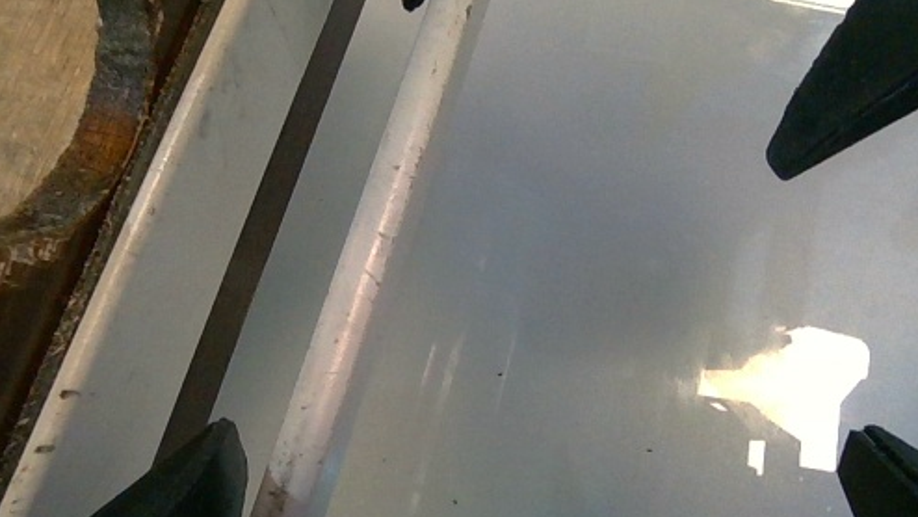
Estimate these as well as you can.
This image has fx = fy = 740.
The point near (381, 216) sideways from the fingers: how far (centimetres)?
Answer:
left 2.3 centimeters
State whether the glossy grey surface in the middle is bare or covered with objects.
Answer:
Mostly bare, with small specks
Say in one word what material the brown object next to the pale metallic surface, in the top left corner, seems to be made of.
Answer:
Wood
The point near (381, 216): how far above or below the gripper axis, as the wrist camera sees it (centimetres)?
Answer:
up 2.5 centimeters
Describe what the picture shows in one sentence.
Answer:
A shiny pale grey surface with a raised ridge and a dark strip running diagonally, a brown wooden-looking object at the upper left, a bright reflection at the lower right, and black gripper-like parts at the edges.
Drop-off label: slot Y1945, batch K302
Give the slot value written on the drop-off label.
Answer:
The slot on the drop-off label is Y1945.
